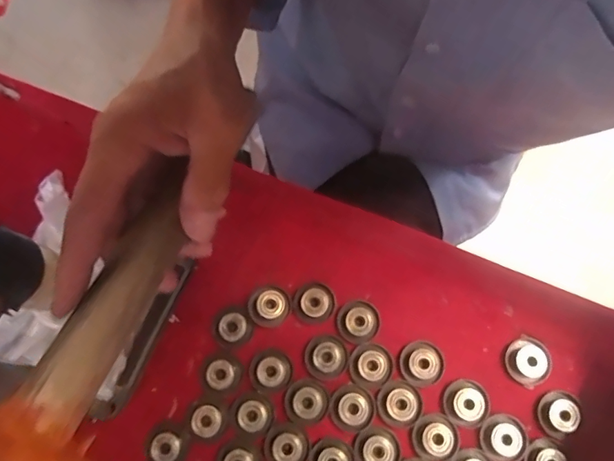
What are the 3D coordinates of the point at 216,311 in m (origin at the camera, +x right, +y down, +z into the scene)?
(-0.073, 0.065, 0.364)

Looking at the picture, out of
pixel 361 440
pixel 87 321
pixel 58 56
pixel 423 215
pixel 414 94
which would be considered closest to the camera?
pixel 87 321

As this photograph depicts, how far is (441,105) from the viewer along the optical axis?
395mm

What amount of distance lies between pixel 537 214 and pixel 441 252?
1.111m

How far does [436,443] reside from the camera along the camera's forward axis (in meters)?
0.329

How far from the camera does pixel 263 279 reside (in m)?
0.371

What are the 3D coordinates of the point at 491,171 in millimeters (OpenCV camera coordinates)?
(203, -65, 501)

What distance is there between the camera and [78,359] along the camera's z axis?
19.9cm

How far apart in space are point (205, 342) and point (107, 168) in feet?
0.617

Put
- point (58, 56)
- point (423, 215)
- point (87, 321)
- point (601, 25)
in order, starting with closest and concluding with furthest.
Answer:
point (87, 321)
point (601, 25)
point (423, 215)
point (58, 56)

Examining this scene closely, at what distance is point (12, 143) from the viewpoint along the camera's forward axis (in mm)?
390

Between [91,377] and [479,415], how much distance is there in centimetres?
26.8

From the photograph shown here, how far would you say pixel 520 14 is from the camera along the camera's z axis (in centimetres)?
25.6

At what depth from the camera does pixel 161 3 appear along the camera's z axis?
1398 mm

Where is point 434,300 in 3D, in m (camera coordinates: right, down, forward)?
(0.101, 0.056, 0.363)

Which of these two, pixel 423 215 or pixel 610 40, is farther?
pixel 423 215

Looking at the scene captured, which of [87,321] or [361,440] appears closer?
[87,321]

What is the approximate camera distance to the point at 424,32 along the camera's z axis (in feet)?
1.014

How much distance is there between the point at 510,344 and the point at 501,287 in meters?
0.045

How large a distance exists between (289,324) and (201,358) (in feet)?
0.242

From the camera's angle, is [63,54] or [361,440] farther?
[63,54]

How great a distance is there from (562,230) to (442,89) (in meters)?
1.129

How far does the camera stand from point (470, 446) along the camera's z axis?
0.333 m
